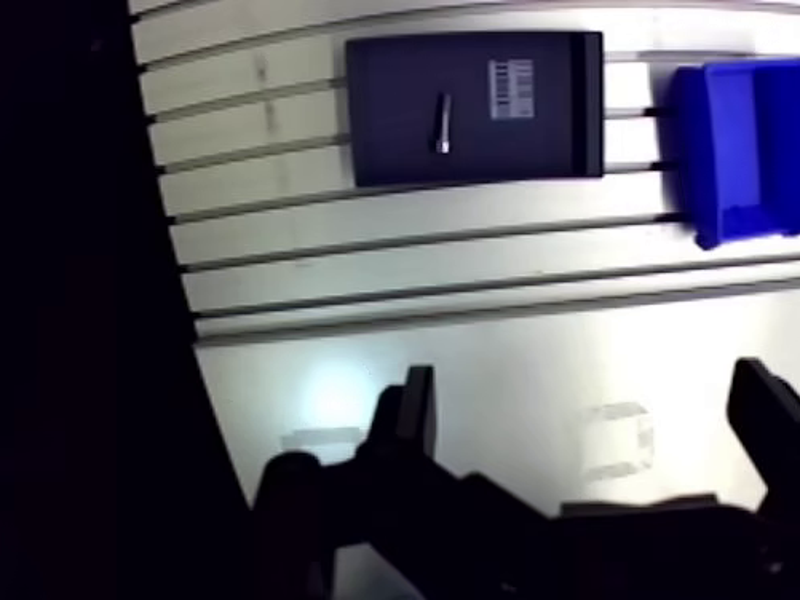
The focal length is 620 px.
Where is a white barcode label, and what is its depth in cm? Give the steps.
Location: (508, 82)
Edge pixels: (489, 89), (532, 89)
Apparent size = 532 - 489 = 43 px
Physical size ≈ 3.6 cm
Distance from the camera = focal length · physical size / apparent size = 620 · 3.6 / 43 = 51.9 cm
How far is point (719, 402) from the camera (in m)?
0.61
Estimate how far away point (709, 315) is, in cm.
57.5
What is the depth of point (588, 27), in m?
0.48
